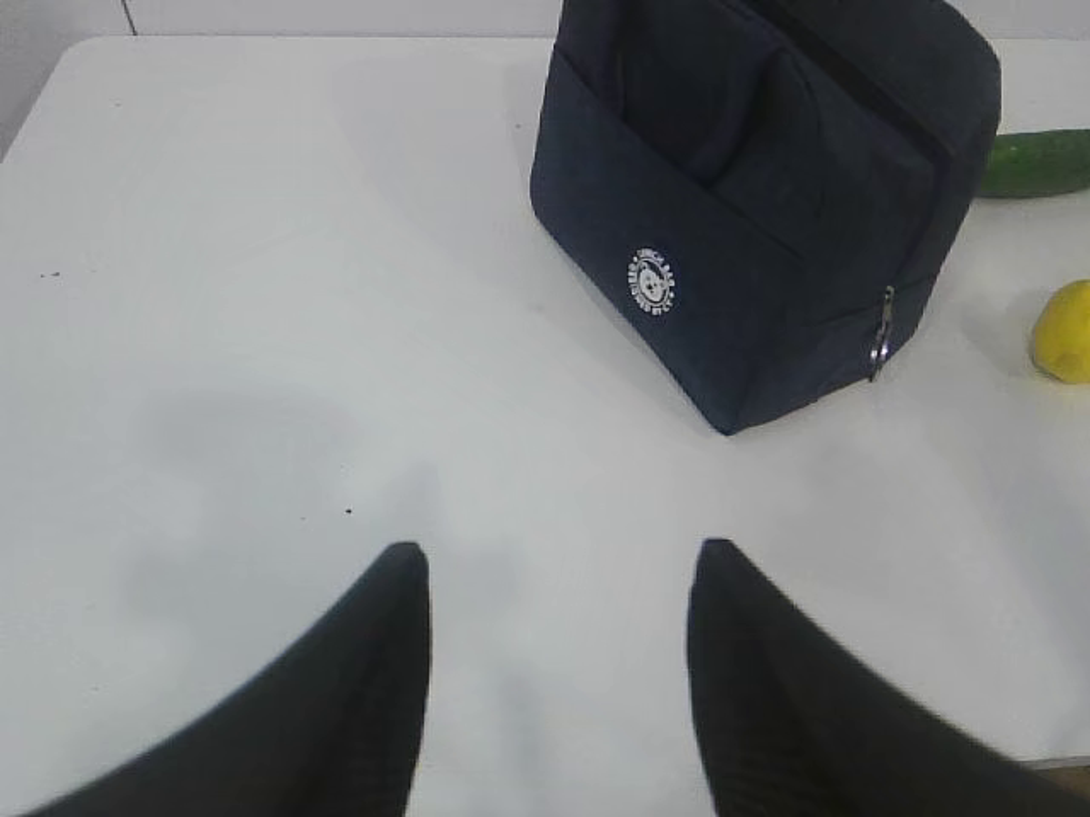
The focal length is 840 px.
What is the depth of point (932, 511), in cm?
41.7
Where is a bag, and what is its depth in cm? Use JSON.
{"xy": [767, 189], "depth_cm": 35.6}
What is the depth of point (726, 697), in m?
0.10
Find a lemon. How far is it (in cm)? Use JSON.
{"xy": [1061, 329], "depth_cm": 46.4}
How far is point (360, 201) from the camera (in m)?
0.54
